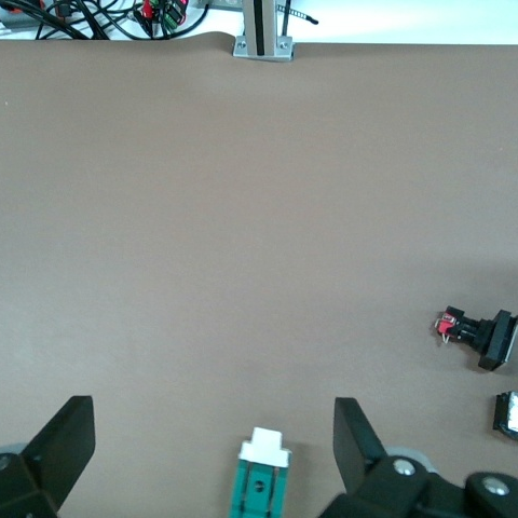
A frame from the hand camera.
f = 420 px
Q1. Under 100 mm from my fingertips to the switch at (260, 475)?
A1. No

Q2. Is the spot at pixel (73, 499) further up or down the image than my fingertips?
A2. Down

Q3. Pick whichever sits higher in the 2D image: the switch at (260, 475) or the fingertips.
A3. The fingertips

